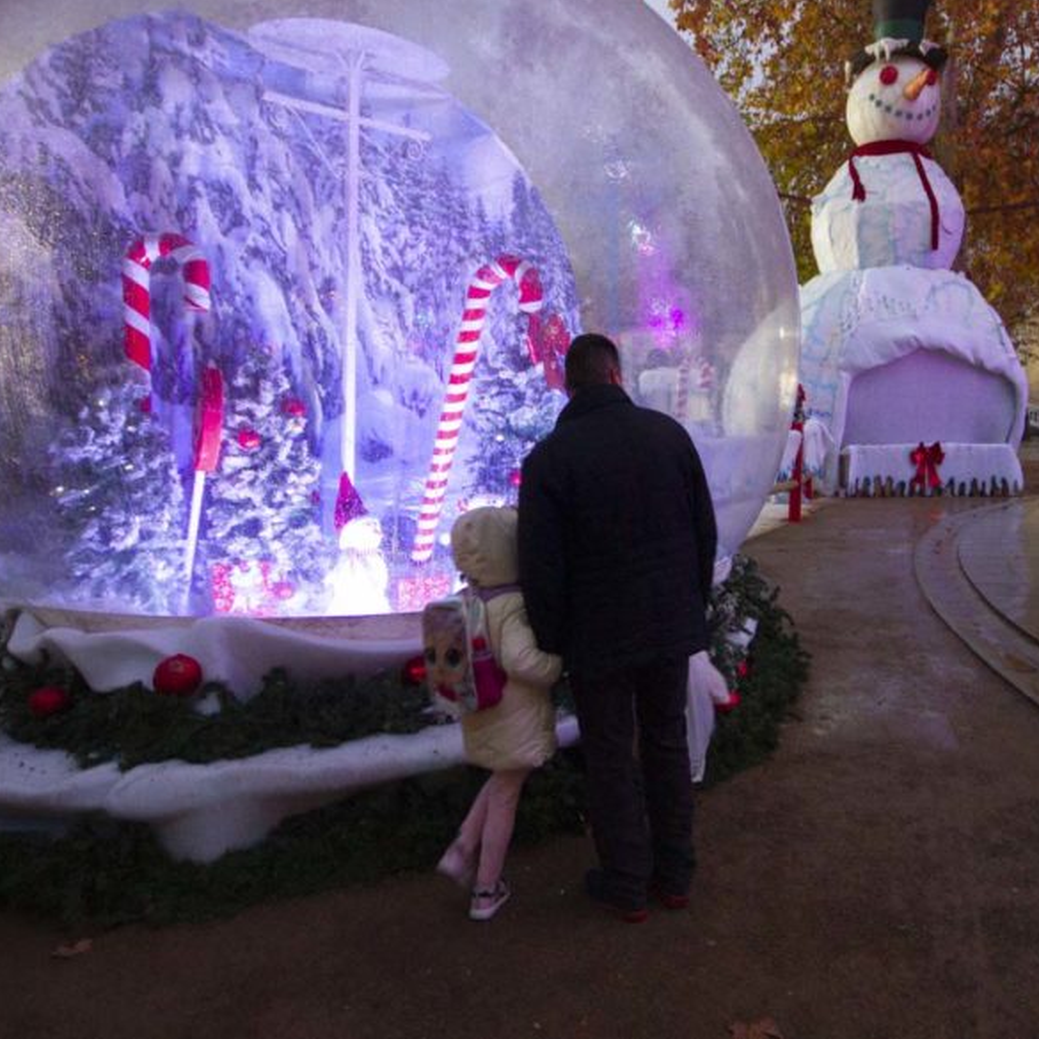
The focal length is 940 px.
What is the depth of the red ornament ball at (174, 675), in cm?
385.0
